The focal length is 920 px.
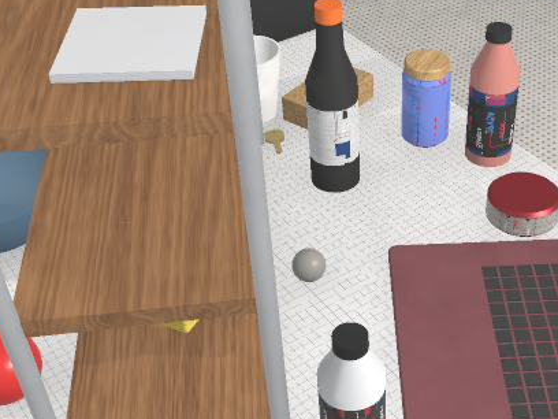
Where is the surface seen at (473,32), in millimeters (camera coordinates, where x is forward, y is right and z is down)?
(2639, 566, -515)

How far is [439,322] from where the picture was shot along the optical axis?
2.987 ft

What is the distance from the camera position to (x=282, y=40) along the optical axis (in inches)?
56.87

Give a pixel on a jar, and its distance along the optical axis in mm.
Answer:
[426, 97], 1116 mm

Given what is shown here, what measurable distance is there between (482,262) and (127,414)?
15.79 inches

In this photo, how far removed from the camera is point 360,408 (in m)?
0.739

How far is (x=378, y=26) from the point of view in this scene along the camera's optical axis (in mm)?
2698

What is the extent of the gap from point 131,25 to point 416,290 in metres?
0.421

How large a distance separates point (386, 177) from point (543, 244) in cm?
22.4

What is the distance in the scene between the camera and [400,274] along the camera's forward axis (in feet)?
3.183

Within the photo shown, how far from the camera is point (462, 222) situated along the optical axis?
1.048 metres

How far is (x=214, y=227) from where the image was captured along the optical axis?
2.556 feet

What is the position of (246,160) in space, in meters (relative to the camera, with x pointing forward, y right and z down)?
(0.619, -0.021, -0.032)

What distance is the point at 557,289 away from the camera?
0.933 meters
